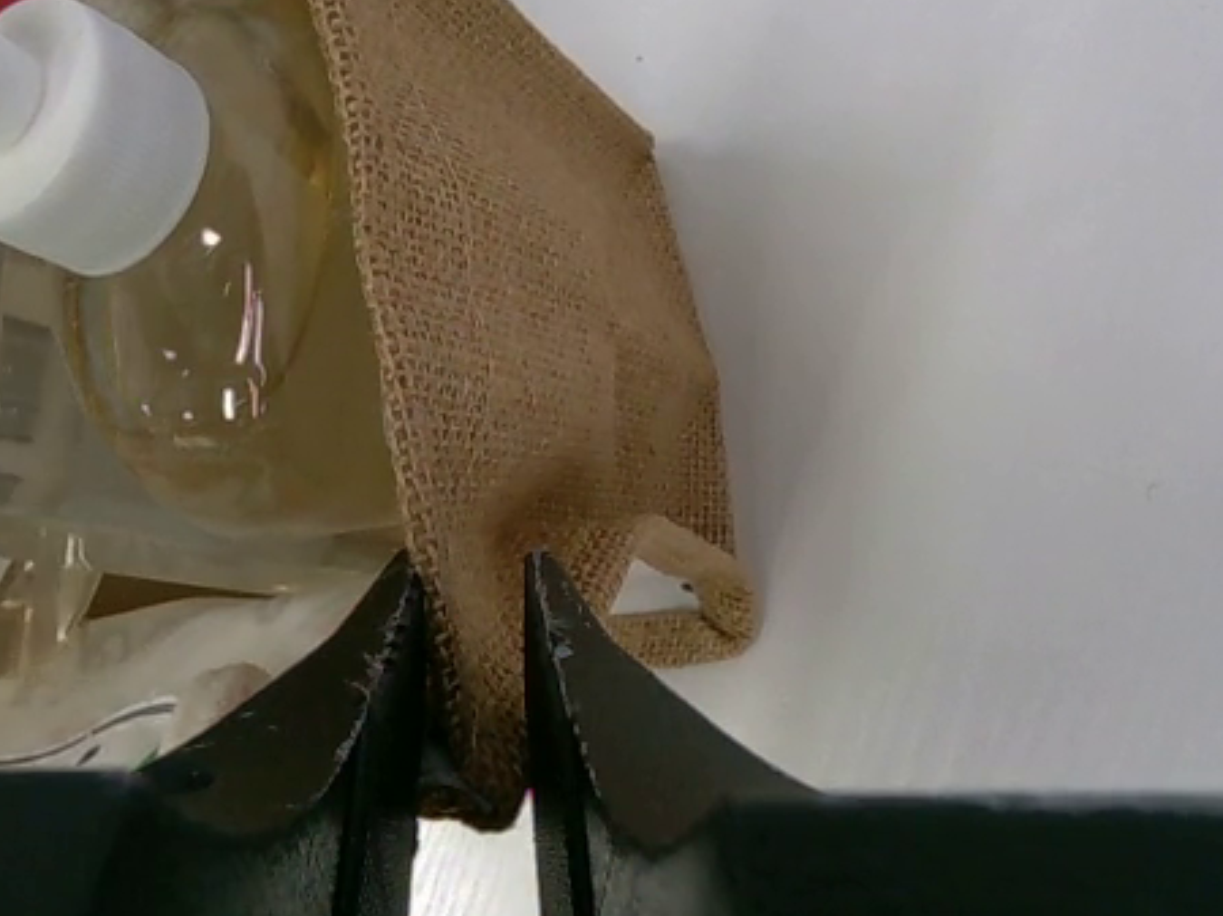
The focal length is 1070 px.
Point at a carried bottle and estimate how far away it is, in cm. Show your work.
Position in the image: (180, 188)
Edges: (90, 9), (170, 503)
Size in the image = √((170 - 90)² + (503 - 9)²) = 500 px
Real size ≈ 6.6 cm
Depth = focal length · real size / size in the image = 1070 · 6.6 / 500 = 14.1 cm
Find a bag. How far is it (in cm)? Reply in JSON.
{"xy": [547, 371], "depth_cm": 16.1}
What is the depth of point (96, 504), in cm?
15.4
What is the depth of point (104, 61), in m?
0.118
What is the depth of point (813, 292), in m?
0.261
